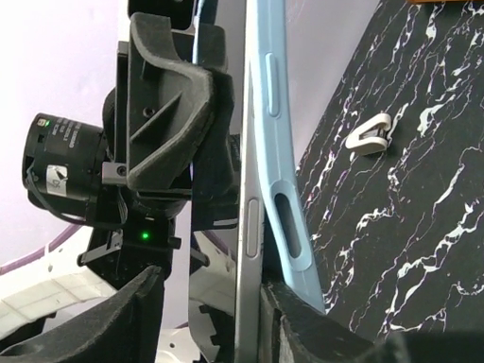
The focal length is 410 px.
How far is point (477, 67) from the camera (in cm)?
45.8
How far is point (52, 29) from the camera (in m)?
0.622
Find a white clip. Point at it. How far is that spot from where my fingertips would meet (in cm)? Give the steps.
Where the fingertips would meet: pixel (205, 275), depth ≈ 14.9 cm
White clip: pixel (364, 141), depth ≈ 56.3 cm
Forward = object depth - fingertip depth = 56.3 - 14.9 = 41.4 cm
Right of the fingertips ≈ 19.6 cm
Down from the fingertips ≈ -13.5 cm
Total distance = sqrt(forward^2 + right^2 + down^2) = sqrt(41.4^2 + 19.6^2 + (-13.5)^2) = 47.8 cm
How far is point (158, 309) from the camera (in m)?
0.133
